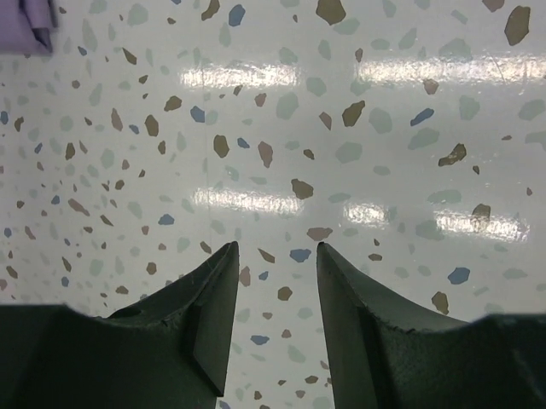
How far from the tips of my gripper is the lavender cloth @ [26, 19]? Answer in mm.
327
